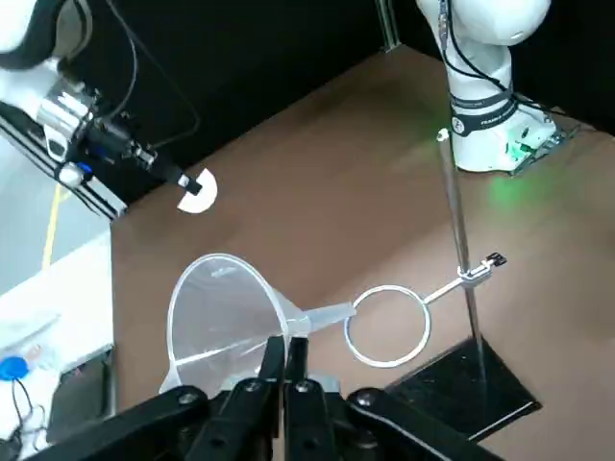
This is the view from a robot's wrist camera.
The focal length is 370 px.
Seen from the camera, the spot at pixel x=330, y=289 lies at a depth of 79.1 centimeters.
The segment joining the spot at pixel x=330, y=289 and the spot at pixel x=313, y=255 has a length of 10.4 centimeters.
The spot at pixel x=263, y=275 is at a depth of 88.7 centimeters.
